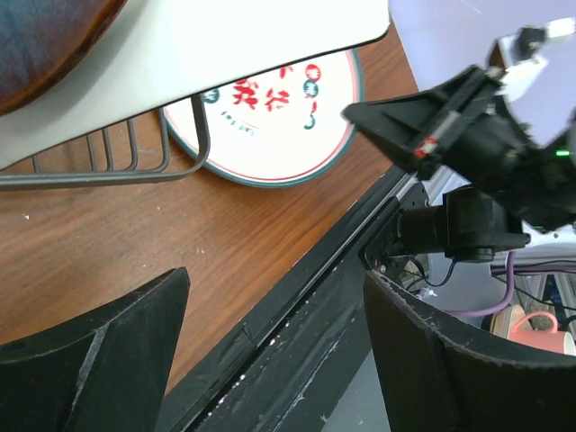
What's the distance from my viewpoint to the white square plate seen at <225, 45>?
Approximately 11.7 cm.
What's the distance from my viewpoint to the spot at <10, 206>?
Approximately 20.9 cm.
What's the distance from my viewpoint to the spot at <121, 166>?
Approximately 25.5 cm.
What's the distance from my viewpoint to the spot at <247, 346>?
Approximately 31.0 cm.
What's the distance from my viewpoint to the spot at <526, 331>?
Approximately 62.6 cm.
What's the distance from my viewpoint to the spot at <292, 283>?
Approximately 35.7 cm.
